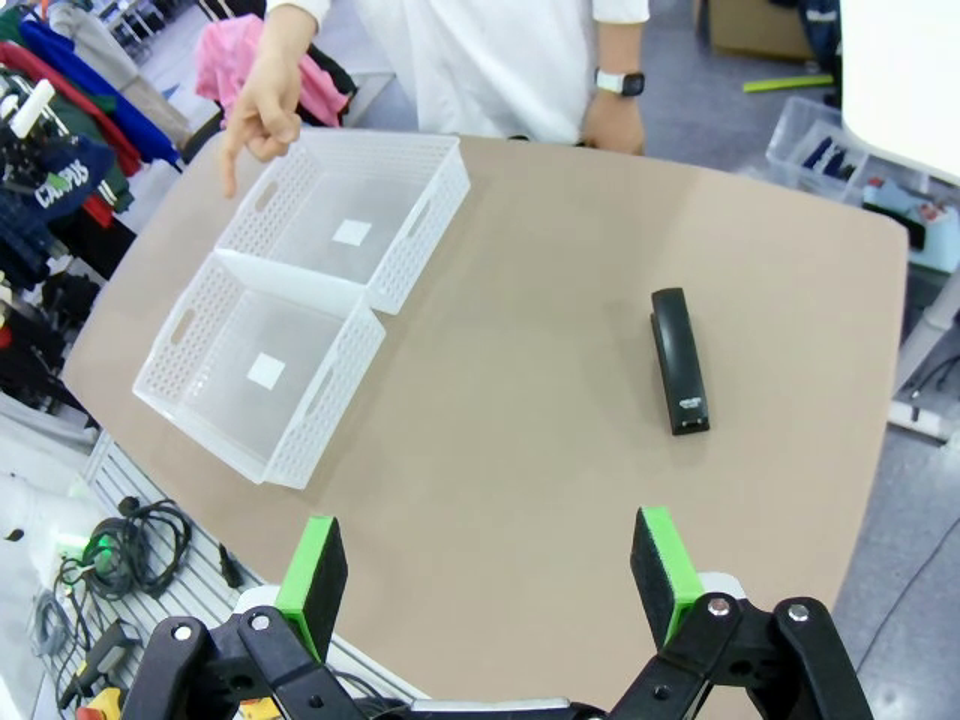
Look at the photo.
the stapler distance to camera	42.0 centimetres.
length of the stapler	12.2 centimetres.
